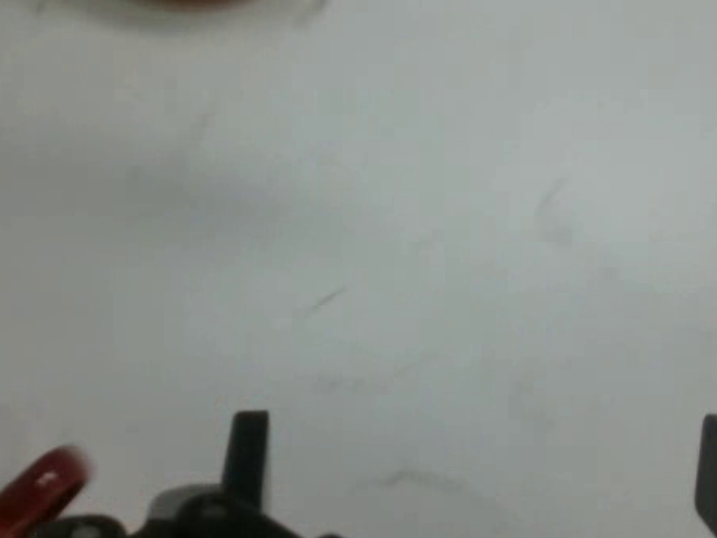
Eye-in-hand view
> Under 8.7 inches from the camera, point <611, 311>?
Nope
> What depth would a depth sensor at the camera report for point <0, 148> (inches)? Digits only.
16.3
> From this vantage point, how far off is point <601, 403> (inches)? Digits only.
16.5
